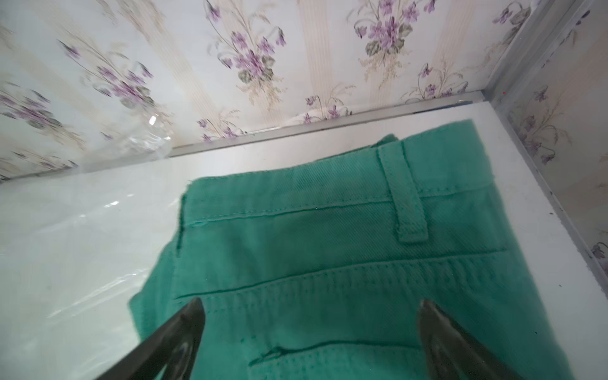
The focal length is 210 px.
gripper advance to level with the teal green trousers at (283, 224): 2.5 in
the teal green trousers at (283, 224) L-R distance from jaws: Left: 0.7 in
